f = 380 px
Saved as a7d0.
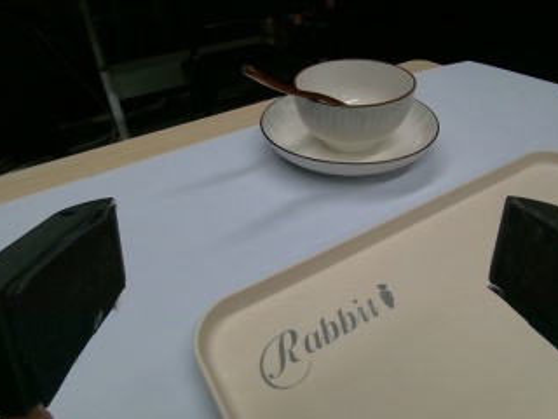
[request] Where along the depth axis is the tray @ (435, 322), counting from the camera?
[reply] 9.2 inches
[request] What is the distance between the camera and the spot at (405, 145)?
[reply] 15.0 inches
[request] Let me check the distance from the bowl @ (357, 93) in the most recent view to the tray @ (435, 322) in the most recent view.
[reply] 10.2 inches
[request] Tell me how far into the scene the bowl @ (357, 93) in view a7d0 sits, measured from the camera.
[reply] 16.0 inches
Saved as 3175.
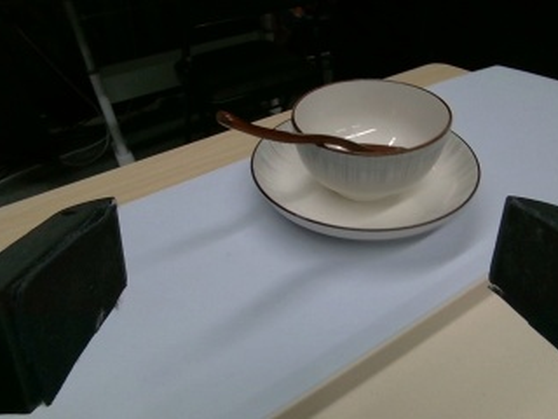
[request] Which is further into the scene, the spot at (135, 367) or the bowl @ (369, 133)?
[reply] The bowl @ (369, 133)
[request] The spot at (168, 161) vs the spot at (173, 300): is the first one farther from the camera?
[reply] Yep
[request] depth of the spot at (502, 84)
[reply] 18.6 inches
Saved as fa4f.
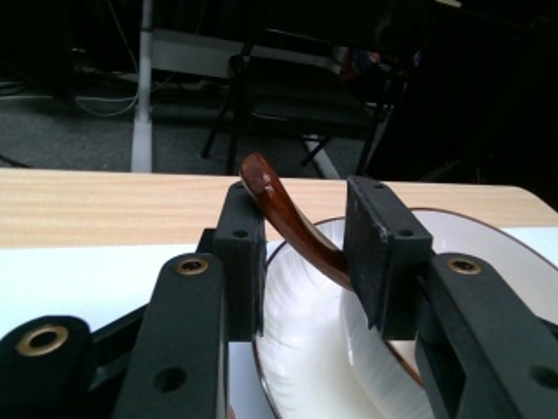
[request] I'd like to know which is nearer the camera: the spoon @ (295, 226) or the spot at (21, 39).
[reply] The spoon @ (295, 226)
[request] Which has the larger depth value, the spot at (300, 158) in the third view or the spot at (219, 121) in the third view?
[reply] The spot at (300, 158) in the third view
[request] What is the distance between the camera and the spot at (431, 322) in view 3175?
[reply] 8.4 inches
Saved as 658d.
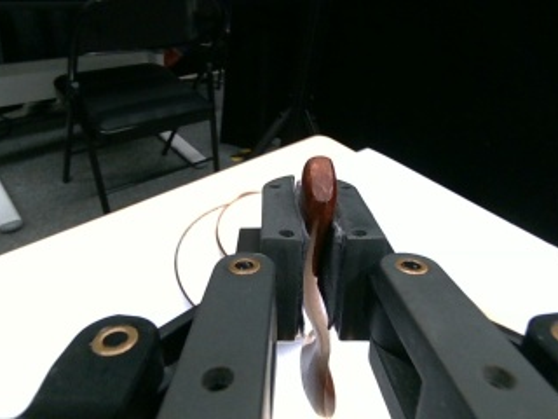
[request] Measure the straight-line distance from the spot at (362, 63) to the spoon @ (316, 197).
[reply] 48.8 inches
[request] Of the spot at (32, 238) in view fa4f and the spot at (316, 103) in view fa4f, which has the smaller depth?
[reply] The spot at (32, 238) in view fa4f
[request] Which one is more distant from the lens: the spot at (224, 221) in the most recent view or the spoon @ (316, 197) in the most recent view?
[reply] The spot at (224, 221) in the most recent view
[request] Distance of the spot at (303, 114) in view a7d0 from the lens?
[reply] 14.0 inches
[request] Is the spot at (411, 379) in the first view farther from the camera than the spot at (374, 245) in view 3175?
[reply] Nope
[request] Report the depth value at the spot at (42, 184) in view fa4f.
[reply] 11.0 inches
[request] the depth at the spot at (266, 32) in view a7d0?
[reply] 66.9 inches
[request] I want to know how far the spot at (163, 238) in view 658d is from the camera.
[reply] 17.6 inches
